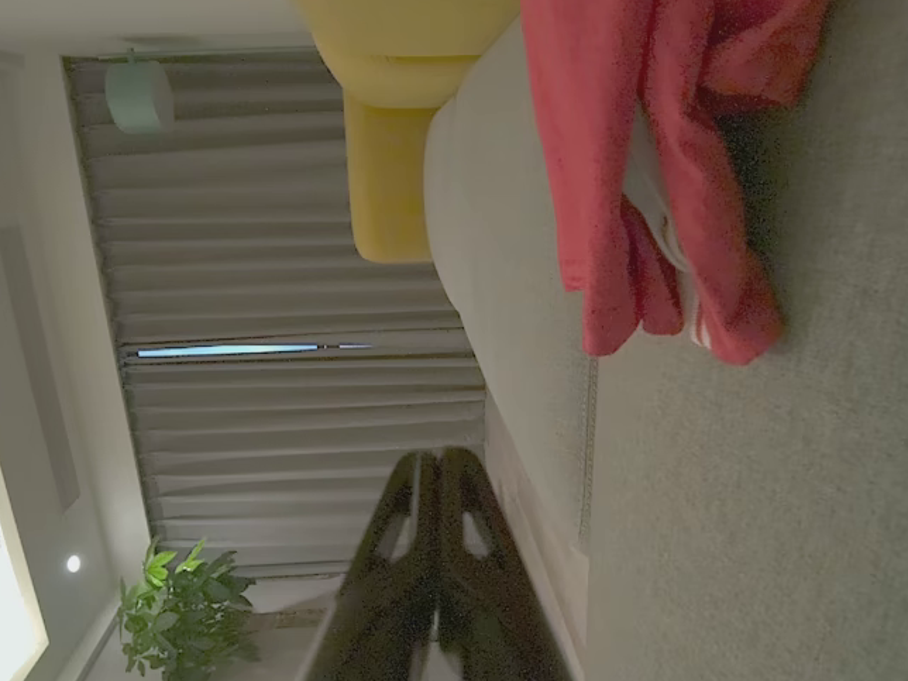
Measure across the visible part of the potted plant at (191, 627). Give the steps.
Physical size ~ 62.0 cm
Opposite edges: (120, 634), (247, 622)
Size in the image = sqrt((247 - 120)**2 + (634 - 622)**2) = 128 px
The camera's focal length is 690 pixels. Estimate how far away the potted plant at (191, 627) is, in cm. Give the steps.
Distance = focal length * physical size / size in the image = 690 * 62.0 / 128 = 334.2 cm
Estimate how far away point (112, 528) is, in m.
4.11
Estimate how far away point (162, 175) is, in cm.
348.9
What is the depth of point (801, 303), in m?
0.19
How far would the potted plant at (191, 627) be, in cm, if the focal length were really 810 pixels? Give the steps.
Distance = focal length * physical size / size in the image = 810 * 62.0 / 128 = 392.3 cm
